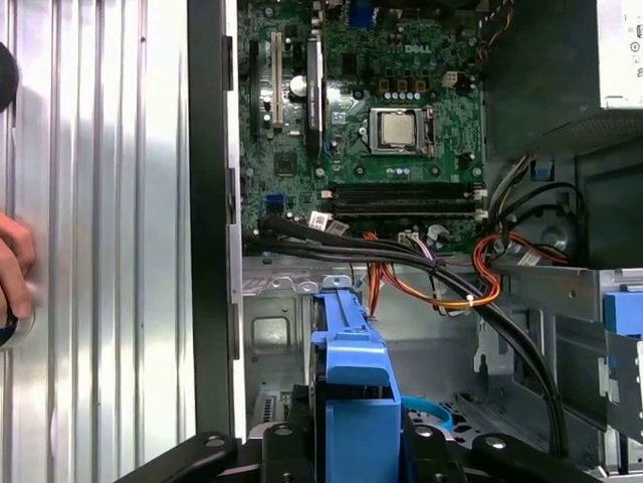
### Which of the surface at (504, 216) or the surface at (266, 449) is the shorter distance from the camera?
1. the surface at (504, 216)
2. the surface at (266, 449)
2. the surface at (266, 449)

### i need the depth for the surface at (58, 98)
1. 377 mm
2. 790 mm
1. 377 mm

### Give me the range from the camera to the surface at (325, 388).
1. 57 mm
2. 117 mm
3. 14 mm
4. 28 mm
2. 117 mm

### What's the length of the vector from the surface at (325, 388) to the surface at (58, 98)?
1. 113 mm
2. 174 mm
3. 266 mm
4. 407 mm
4. 407 mm

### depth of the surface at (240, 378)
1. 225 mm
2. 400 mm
1. 225 mm

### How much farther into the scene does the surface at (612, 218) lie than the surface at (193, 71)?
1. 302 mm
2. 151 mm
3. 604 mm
2. 151 mm

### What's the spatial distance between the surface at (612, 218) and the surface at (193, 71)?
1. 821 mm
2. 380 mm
2. 380 mm

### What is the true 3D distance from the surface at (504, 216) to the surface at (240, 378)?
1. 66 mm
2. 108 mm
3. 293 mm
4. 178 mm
3. 293 mm

